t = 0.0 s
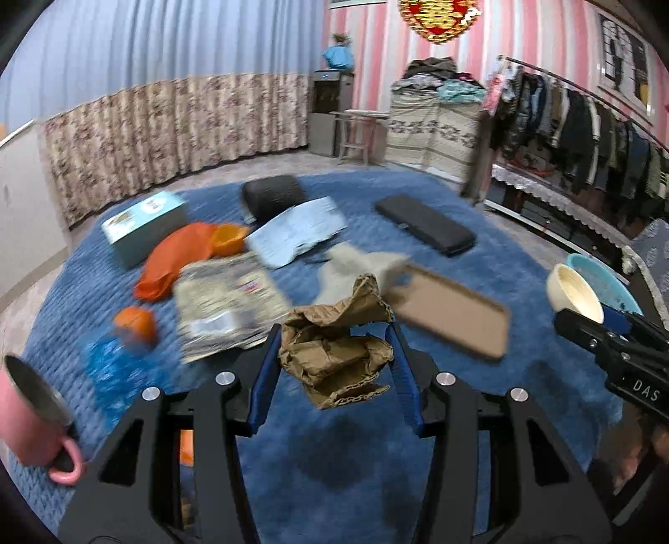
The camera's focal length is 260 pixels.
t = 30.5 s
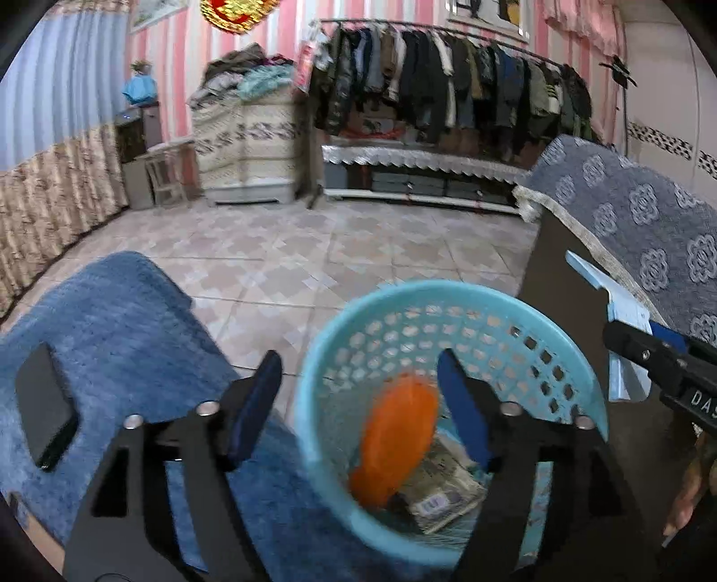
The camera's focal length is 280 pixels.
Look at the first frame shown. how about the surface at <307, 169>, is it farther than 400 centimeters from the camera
no

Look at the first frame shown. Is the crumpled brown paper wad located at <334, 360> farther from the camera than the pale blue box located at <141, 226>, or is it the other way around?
The pale blue box.

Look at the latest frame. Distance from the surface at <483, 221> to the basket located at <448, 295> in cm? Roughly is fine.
I'd say 175 centimeters.

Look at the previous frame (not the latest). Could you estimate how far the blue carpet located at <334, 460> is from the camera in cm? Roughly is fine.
12 centimeters from the camera.

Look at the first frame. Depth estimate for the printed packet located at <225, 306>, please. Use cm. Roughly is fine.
I'd estimate 20 centimeters.

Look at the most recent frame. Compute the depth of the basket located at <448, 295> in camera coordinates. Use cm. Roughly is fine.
It's about 27 centimeters away.

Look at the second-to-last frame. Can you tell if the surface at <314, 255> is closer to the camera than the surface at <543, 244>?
yes

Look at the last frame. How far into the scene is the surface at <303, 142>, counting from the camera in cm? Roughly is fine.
Somewhere near 177 centimeters.

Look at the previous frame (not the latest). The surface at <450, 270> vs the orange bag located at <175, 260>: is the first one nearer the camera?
no

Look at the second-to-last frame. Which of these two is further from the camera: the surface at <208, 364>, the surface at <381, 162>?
The surface at <381, 162>.

